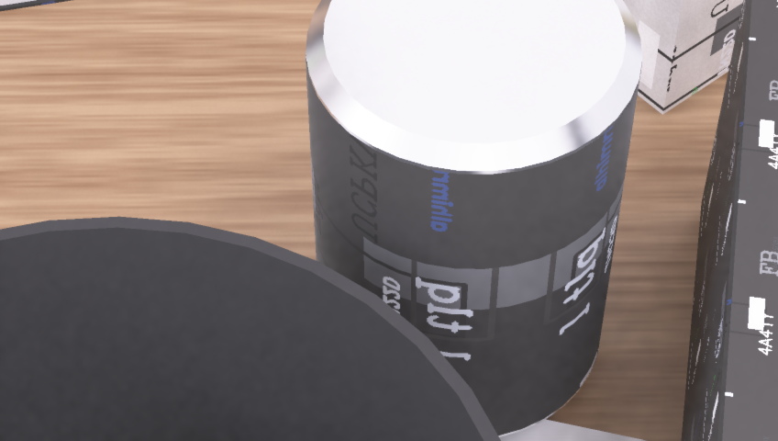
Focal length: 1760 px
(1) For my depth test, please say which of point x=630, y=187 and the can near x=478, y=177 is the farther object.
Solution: Point x=630, y=187.
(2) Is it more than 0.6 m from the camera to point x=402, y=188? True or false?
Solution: False.
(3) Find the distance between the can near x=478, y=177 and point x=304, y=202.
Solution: 0.142 m.
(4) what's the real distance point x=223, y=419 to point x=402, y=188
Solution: 0.080 m.
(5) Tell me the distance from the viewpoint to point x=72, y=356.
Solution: 0.400 m.
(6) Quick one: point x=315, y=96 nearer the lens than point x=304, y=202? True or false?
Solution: True.
